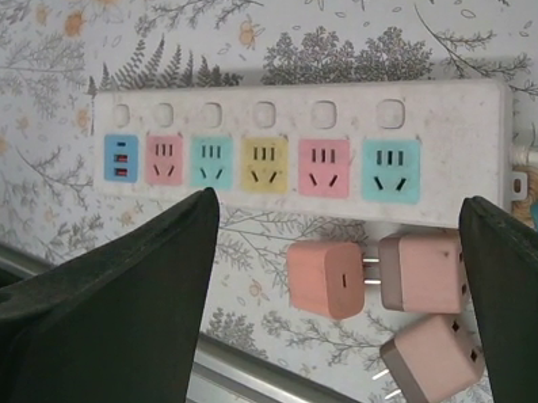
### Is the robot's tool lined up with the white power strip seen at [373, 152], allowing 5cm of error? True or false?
false

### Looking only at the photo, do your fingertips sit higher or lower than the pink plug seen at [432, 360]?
higher

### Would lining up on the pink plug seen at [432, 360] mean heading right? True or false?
true

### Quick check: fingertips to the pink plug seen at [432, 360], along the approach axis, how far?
1.2cm

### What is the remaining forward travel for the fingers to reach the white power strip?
10.5cm

